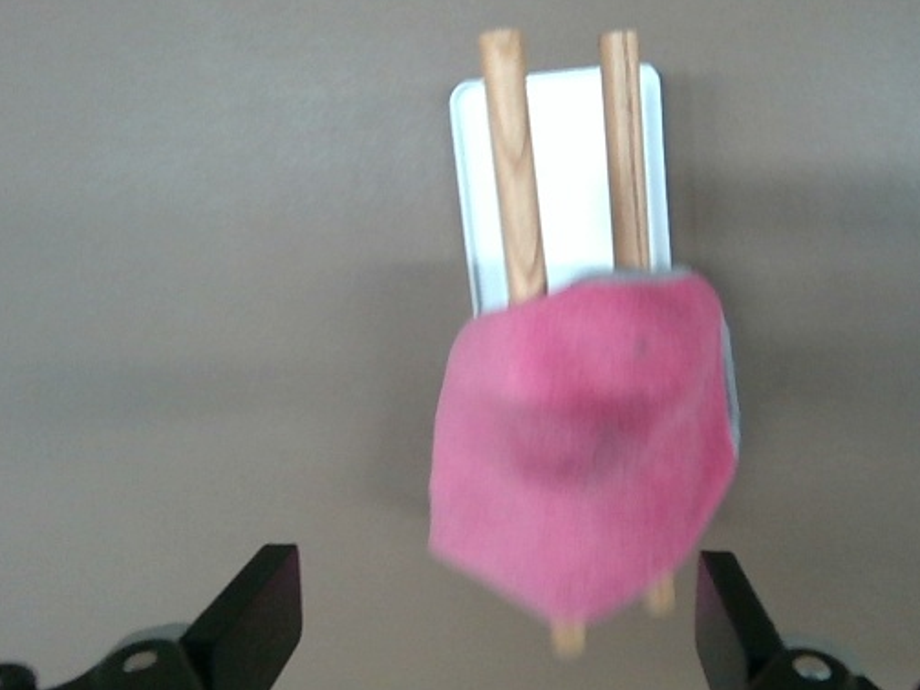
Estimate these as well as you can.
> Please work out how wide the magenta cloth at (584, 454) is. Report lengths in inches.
About 5.3 inches, judging by the image.
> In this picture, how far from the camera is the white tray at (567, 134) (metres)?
Approximately 0.364 metres.
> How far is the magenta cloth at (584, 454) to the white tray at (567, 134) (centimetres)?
It comes to 17.5 centimetres.
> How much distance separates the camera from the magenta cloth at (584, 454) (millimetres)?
Looks like 268 millimetres.
